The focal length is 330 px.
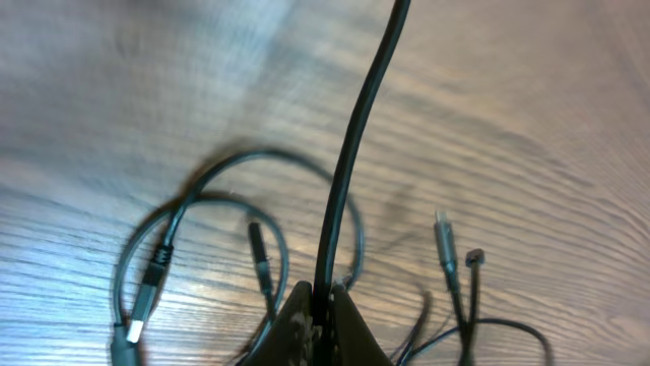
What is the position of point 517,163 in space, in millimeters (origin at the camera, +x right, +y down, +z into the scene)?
(145, -16, 249)

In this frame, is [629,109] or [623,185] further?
[623,185]

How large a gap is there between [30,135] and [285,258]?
12.9cm

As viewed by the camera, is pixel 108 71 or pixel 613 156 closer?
pixel 108 71

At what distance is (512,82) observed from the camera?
218 mm

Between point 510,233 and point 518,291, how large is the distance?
80 mm

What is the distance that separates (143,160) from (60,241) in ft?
0.167

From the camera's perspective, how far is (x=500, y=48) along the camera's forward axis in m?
0.203

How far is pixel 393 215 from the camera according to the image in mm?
217

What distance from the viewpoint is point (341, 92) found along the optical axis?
0.563 ft

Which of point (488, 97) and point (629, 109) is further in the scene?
point (629, 109)

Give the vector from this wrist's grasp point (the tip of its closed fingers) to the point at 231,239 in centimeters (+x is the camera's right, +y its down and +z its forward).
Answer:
(-5.0, -0.4, 8.0)

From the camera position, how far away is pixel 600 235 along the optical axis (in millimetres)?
346

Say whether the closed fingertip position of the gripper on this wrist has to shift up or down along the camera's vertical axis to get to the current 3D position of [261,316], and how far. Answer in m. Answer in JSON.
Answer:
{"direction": "down", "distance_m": 0.048}

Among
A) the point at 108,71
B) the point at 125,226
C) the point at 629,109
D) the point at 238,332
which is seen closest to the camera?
the point at 108,71

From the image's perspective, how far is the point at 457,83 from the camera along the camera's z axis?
20.0 cm

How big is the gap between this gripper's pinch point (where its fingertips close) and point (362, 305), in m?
0.153

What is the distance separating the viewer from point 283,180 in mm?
176

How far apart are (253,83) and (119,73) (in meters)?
0.054

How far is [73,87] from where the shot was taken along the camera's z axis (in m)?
0.126

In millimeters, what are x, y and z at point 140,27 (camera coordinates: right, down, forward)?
(-73, -61, 128)

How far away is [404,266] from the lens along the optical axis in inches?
9.42

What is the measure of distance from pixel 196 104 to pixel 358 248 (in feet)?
0.425

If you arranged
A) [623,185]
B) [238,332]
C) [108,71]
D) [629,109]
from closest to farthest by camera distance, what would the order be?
[108,71], [238,332], [629,109], [623,185]

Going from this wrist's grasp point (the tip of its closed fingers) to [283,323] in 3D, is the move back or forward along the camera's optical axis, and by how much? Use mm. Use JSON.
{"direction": "back", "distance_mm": 26}

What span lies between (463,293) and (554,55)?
0.638ft

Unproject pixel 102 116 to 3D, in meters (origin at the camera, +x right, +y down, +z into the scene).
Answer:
(-0.091, -0.028, 0.133)
